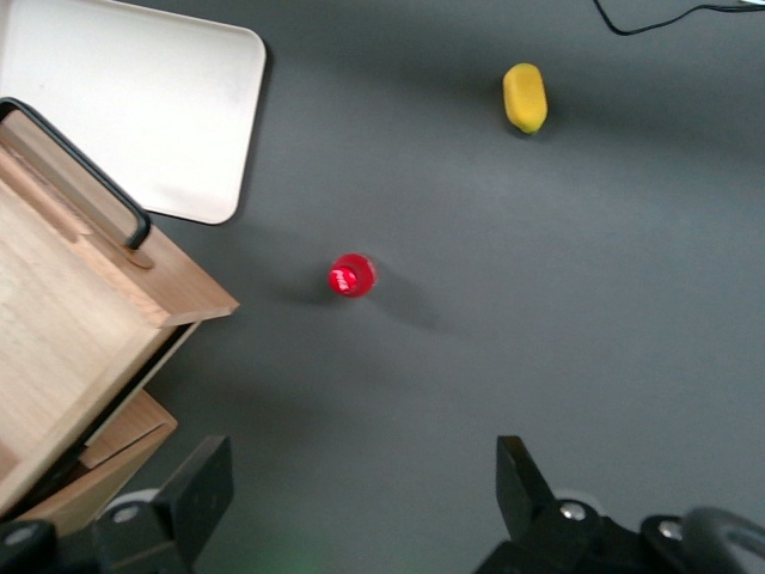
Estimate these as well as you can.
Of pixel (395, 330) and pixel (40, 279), pixel (40, 279) is higher.
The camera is 64.8 centimeters above the table.
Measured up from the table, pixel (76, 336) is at 21.3 centimeters.
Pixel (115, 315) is 21.3 centimeters above the table.
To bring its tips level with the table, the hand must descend 49.8 centimeters.
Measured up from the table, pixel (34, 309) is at 21.2 centimeters.
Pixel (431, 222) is 0.0 centimeters above the table.
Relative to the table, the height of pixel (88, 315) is 21.2 centimeters.
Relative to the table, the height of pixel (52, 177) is 27.6 centimeters.
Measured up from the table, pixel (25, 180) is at 28.9 centimeters.
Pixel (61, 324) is 21.2 centimeters above the table.
